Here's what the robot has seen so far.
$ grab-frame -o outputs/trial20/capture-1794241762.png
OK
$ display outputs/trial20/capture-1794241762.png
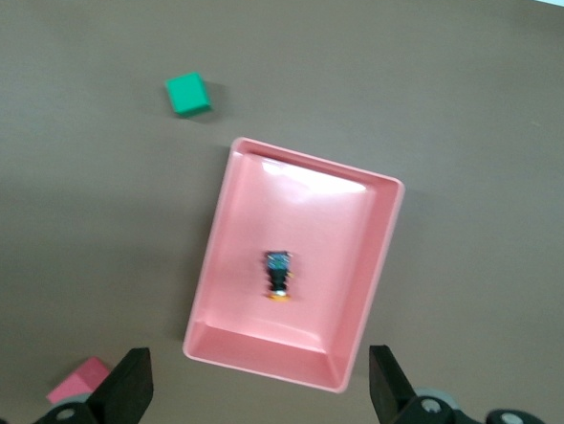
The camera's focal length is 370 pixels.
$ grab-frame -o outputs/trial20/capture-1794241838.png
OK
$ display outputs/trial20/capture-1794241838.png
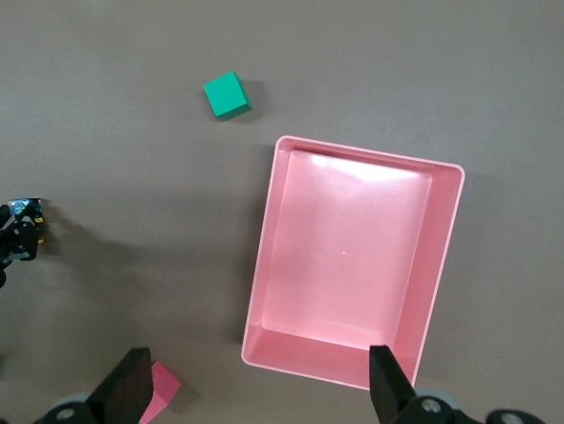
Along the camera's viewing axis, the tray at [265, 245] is 53 cm out.
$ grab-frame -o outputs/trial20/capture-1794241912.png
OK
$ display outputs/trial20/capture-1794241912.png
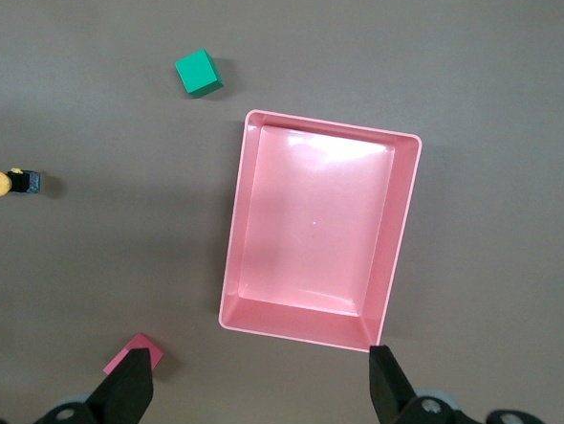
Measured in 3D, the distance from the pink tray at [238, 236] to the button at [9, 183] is 35 cm.
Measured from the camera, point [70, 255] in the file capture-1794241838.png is 64 cm away.
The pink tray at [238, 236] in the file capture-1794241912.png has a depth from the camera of 58 cm.
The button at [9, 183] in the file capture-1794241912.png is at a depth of 55 cm.
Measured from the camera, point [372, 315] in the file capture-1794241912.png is 58 cm away.
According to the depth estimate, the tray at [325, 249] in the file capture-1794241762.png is 62 cm from the camera.
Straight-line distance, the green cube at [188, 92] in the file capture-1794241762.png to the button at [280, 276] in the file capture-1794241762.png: 31 cm.
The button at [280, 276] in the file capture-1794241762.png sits 58 cm from the camera.
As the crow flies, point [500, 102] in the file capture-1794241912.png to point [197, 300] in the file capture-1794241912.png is 59 cm.
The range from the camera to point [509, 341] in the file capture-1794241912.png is 63 cm.
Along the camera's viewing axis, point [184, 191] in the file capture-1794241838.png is 60 cm out.
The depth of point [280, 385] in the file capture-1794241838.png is 62 cm.
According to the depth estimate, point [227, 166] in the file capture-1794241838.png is 59 cm from the camera.
